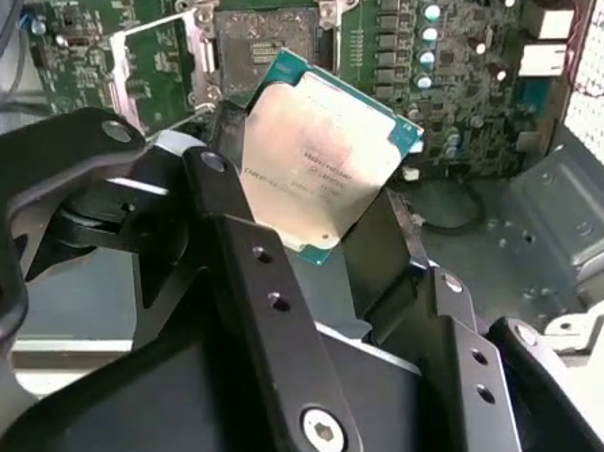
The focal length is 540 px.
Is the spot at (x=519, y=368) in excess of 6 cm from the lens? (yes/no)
Yes

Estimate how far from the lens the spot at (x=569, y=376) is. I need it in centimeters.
About 11.1 cm

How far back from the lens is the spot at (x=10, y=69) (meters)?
About 0.330 m

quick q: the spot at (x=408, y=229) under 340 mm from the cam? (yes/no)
Yes

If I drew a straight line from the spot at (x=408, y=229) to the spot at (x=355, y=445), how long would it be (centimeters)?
About 8.2 cm

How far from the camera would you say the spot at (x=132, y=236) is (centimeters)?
About 10.4 cm

